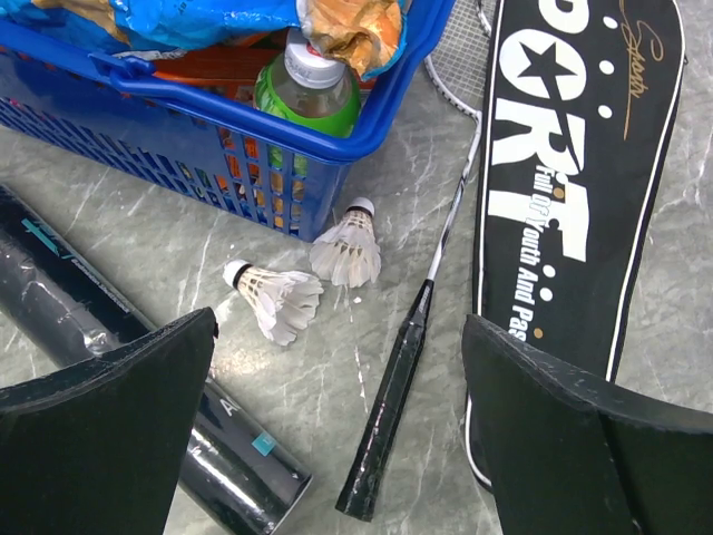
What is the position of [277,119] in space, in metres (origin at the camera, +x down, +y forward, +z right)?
(-0.076, 0.221, -0.039)

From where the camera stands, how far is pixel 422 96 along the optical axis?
1.621ft

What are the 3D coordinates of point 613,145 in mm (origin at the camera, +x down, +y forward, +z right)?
(-136, 469, 280)

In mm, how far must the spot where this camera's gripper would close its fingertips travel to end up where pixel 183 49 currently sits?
174

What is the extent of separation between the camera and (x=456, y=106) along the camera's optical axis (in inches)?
19.33

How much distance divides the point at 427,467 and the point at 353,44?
1.062ft

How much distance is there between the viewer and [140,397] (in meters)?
0.099

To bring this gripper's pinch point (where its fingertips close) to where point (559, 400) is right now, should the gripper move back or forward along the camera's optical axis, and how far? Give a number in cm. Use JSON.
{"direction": "back", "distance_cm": 7.1}

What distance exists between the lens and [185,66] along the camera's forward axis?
0.851 ft

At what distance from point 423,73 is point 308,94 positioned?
1.072ft

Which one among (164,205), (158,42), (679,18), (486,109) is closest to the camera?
(158,42)

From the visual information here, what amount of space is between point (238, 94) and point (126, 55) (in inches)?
2.62

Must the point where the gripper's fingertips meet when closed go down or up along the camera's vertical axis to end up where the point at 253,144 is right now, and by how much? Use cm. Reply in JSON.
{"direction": "up", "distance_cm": 9.4}

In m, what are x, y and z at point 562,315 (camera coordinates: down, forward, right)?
(0.041, 0.386, 0.185)

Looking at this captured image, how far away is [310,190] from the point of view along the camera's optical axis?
0.296m

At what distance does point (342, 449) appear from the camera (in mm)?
363

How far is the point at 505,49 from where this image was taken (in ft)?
1.608

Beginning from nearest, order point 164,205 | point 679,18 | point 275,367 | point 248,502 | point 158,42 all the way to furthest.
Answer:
point 158,42
point 248,502
point 275,367
point 164,205
point 679,18

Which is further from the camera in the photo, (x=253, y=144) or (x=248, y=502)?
(x=248, y=502)

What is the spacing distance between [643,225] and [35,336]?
1.800 feet

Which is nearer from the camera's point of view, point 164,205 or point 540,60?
point 164,205

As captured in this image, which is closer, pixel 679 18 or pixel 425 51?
pixel 425 51

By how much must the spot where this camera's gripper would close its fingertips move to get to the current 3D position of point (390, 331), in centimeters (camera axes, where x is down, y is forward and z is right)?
(3.8, 25.1, 3.8)

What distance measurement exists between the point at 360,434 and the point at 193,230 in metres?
0.240

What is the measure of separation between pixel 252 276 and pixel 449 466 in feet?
0.762

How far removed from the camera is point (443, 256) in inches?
17.00

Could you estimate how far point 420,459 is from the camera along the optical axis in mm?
368
